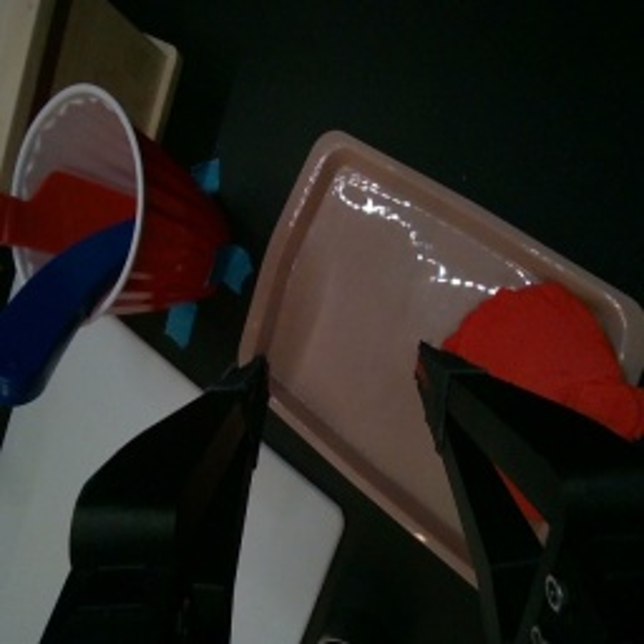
**Quick one: depth of the plate at [381, 265]? No need to be exact.**
~0.25 metres.

**Find the distance between the dough at [547, 353] and the camera. No need to be exact.**
~0.20 metres.

**Quick check: how far is the spot at pixel [607, 272] from the plate at [381, 265]? No need to be exact.**
~0.12 metres.

**Compute the norm of the vector from the dough at [547, 353] to the spot at pixel [270, 91]. No need to be exact.**
~0.22 metres.

